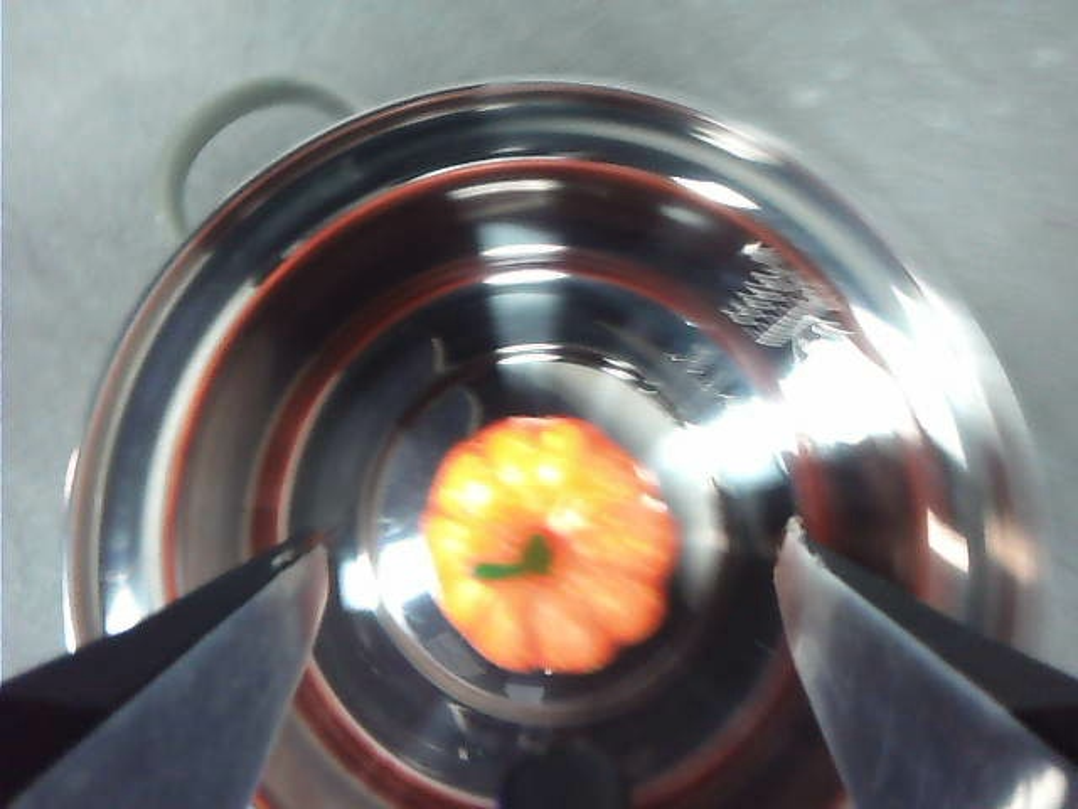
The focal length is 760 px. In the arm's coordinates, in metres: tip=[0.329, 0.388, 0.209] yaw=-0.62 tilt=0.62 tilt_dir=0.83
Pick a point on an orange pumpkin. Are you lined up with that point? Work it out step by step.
Orange pumpkin: pixel (549, 540)
Going straight down, the gripper lands at: (525, 563)
Error right in the picture ≈ 0.006 m
Error up in the picture ≈ 0.007 m
Picture right, in the arm's axes = (cos(yaw), sin(yaw)) = (cos(-0.62), sin(-0.62)) = (0.814, -0.581)
Picture up, in the arm's axes = (-sin(yaw), cos(yaw)) = (0.581, 0.814)
Move = error right × picture right + error up × picture up = 0.006 × (0.814, -0.581) + 0.007 × (0.581, 0.814) = (0.009, 0.002) m
Target = tip + move = (0.329, 0.388) + (0.009, 0.002) = (0.338, 0.390) m
Distance to move = √(0.009² + 0.002²) = 0.009 m
Lined up (within 0.02 m)? 0.009 < 0.02, so yes
